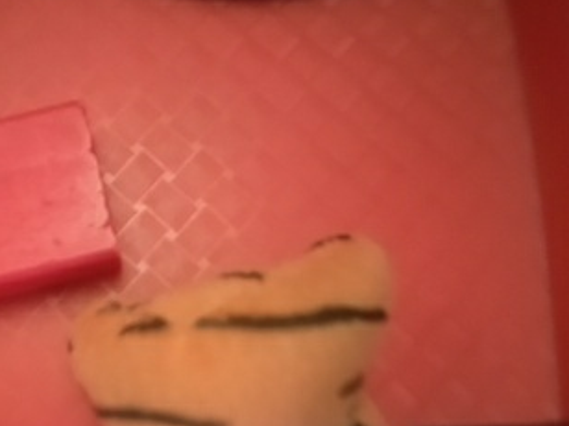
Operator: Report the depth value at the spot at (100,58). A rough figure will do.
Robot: 0.12 m
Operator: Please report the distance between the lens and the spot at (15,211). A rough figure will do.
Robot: 0.10 m
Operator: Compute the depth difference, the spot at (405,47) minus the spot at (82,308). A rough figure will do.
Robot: 0.03 m
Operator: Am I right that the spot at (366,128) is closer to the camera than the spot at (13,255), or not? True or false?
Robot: False
